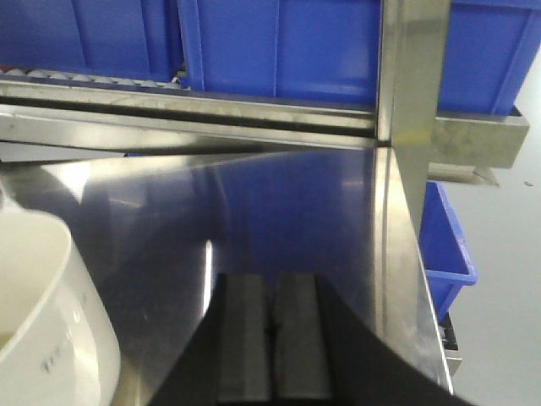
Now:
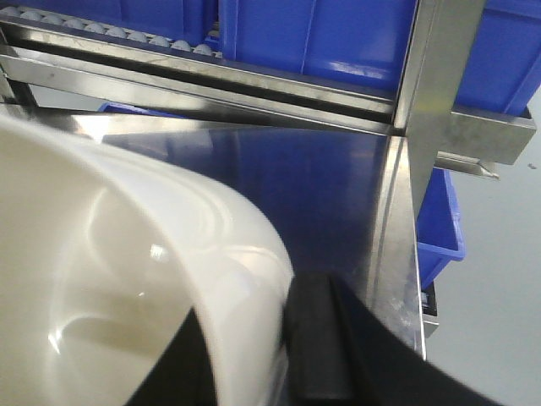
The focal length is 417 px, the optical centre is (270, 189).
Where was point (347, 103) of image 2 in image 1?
[325, 122]
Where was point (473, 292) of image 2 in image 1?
[492, 318]
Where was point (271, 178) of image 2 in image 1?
[252, 206]
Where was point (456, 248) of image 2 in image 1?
[466, 271]
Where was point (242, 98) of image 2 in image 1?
[215, 128]
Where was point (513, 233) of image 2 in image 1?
[522, 251]
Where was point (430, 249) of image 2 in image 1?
[439, 276]
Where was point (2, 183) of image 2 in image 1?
out of view
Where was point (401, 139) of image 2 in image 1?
[388, 149]
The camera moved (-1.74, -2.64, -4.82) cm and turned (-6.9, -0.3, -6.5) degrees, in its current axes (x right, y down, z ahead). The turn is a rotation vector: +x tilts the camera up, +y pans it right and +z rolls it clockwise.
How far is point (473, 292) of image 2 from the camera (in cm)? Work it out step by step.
Same point in image 1: (492, 318)
Lens distortion: small
With the camera's turn undone = (492, 318) rotated by (6.9, 0.3, 6.5) degrees = (475, 288)
Shift in y = 288 - 292 = -4 px, too small to triangulate
Depth ~ 147.6 cm
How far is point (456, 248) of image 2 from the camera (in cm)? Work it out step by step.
Same point in image 1: (466, 271)
Lens distortion: small
With the camera's turn undone = (466, 271) rotated by (6.9, 0.3, 6.5) degrees = (457, 241)
Shift in y = 241 - 248 = -7 px, too small to triangulate
Depth ~ 101.7 cm
